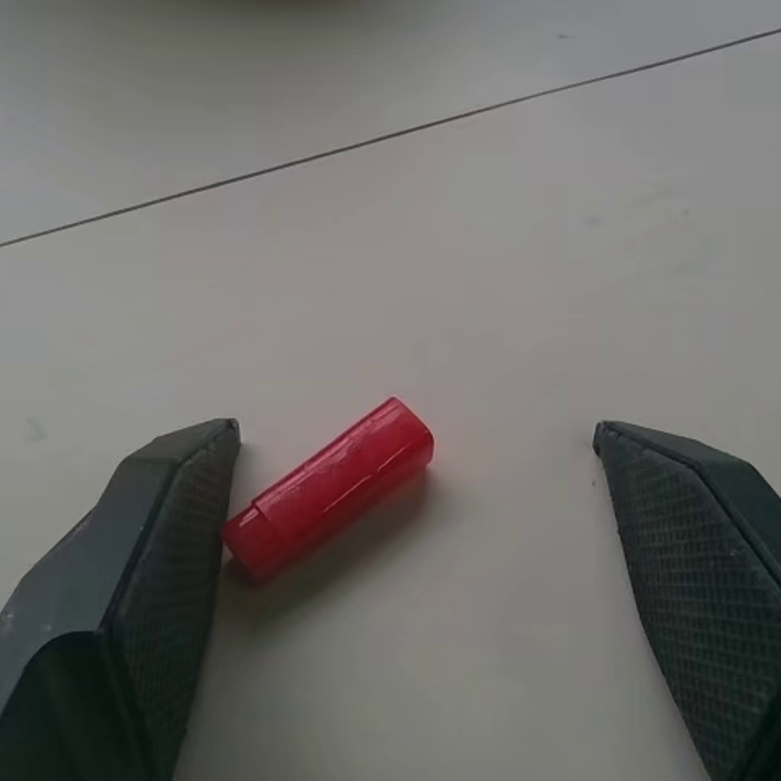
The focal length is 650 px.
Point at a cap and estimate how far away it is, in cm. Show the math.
Location: (329, 490)
Endpoints: (236, 560), (424, 423)
Size in pixels = √((424 − 236)² + (560 − 423)²) = 233 px
Actual size ≈ 3.3 cm
Distance = focal length × actual size ÷ size in pixels = 650 × 3.3 ÷ 233 = 9.2 cm
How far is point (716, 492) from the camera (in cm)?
7.1
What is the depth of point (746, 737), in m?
0.06
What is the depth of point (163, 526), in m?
0.07
